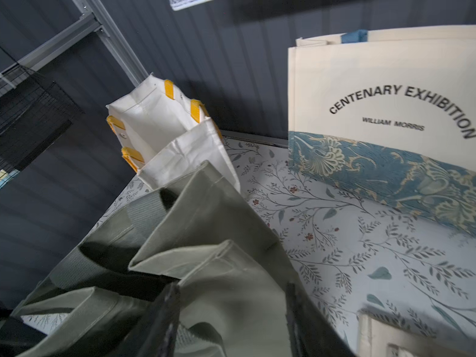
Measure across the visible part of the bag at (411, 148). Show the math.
Real size ≈ 25.5 cm
Edges: (411, 39), (411, 213)
Size in pixels = 213 − 39 = 174 px
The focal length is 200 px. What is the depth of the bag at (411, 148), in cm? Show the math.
Distance = focal length × real size / size in pixels = 200 × 25.5 / 174 = 29.3 cm
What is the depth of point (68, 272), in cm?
19.5
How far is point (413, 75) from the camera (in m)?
0.279
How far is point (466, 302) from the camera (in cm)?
27.6
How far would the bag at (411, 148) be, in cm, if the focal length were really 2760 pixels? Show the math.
Distance = focal length × real size / size in pixels = 2760 × 25.5 / 174 = 404.5 cm
